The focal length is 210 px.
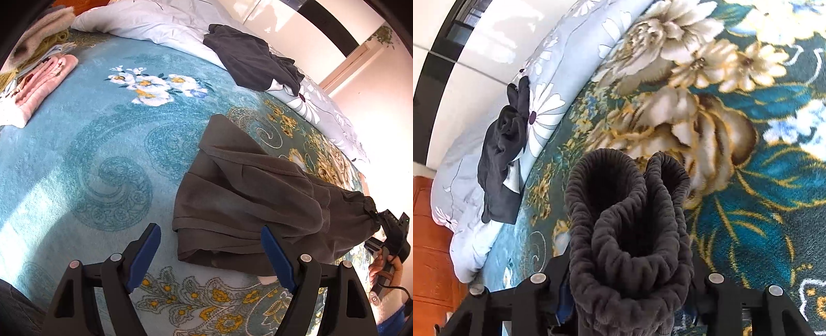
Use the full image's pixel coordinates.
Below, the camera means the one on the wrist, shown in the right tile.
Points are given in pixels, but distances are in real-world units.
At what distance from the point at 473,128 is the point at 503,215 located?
2.651ft

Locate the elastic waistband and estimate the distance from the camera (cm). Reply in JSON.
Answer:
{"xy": [626, 223], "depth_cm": 8.7}

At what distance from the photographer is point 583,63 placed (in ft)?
1.259

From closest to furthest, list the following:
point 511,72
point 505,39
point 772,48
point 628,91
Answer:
point 772,48
point 628,91
point 505,39
point 511,72

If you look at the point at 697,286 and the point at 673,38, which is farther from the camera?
the point at 673,38

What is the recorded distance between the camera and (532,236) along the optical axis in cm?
38.5

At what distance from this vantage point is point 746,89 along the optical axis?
0.166 m

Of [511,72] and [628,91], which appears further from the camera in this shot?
[511,72]

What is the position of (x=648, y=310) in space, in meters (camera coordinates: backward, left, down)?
(-0.061, -0.010, 0.049)

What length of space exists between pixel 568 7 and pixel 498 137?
1.199 m

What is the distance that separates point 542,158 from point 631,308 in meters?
0.434

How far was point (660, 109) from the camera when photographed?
9.46 inches

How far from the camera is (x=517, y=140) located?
44.9 centimetres

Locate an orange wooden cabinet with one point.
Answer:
[420, 274]

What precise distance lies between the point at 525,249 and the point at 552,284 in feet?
1.292

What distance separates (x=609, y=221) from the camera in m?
0.083

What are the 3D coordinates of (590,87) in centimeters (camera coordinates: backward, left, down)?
(-39.1, 5.7, -15.8)

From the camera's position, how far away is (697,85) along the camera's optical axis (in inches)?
8.35

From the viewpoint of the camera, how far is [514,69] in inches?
50.46
